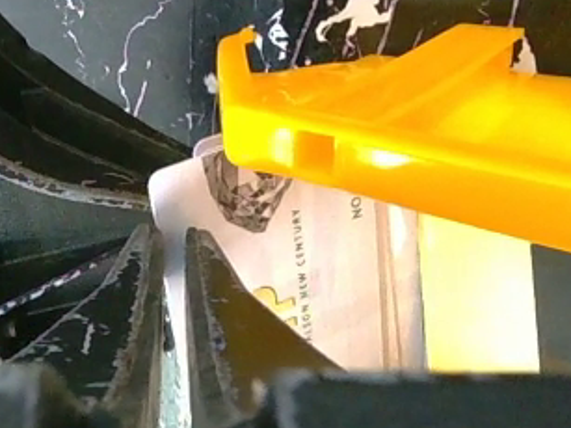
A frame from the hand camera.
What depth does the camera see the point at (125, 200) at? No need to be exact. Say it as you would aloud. Seven inches.
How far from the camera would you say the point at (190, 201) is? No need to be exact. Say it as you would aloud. Six inches.
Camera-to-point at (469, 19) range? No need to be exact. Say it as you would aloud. Seven inches.
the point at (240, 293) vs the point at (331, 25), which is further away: The point at (331, 25).
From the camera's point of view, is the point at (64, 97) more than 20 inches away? No.
